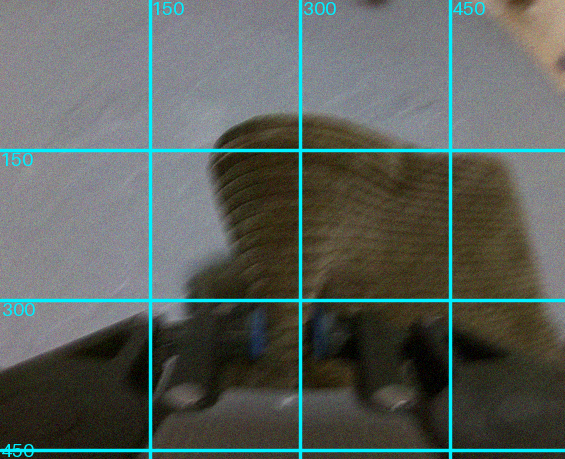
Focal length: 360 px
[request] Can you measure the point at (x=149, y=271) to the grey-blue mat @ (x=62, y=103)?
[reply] ~234 millimetres
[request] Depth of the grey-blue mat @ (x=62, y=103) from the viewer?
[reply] ~329 millimetres
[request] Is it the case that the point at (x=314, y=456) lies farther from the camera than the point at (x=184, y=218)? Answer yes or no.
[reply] no
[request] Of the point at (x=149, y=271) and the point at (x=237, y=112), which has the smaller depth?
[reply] the point at (x=149, y=271)
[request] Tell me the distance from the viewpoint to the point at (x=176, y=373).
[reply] ~72 millimetres
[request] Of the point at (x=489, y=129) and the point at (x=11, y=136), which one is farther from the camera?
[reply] the point at (x=489, y=129)
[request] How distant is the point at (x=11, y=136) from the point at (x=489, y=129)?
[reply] ~730 millimetres
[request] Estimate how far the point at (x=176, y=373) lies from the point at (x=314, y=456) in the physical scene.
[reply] ~37 millimetres
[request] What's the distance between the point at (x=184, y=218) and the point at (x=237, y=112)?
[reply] ~157 millimetres
